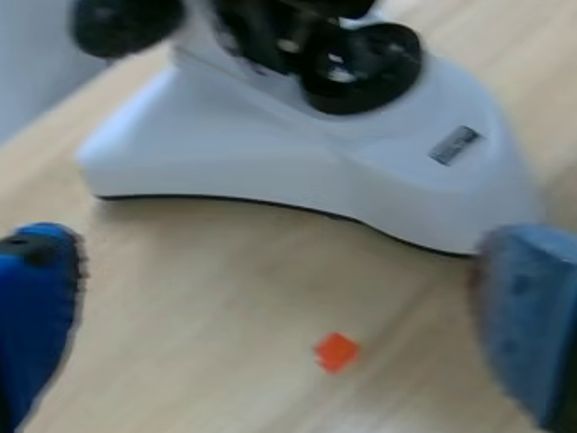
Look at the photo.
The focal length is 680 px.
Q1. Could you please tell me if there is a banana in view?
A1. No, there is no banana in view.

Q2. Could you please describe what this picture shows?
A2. A white device with black parts, which looks like a microscope, stands on a light wooden surface near a small orange-red piece, with blue gripper fingers at the left and right edges.

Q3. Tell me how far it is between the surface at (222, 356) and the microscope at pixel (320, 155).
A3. approx. 11.7 cm

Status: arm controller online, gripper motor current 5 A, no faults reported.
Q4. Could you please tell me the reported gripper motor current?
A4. The reported gripper motor current is 5 A.

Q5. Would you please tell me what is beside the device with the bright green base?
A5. The device's base is actually white, and a small orange-red piece lies on the surface beside it.

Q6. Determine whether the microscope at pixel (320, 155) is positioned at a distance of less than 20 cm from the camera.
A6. no

